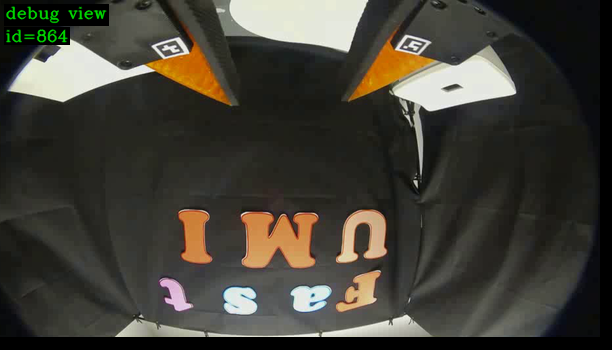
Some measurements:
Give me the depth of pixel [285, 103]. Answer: Approximately 39.0 inches.
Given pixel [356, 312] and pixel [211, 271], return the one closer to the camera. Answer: Pixel [211, 271].
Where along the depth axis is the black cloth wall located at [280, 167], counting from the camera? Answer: Approximately 37.9 inches.
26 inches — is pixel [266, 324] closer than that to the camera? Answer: No.
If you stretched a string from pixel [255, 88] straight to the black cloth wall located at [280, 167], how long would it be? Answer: Approximately 18.2 inches.
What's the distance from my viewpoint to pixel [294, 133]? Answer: Approximately 38.9 inches.
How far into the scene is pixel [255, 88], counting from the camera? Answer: Approximately 38.0 inches.
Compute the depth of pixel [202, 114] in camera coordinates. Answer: Approximately 35.6 inches.
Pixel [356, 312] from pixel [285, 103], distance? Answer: Approximately 57.8 inches.
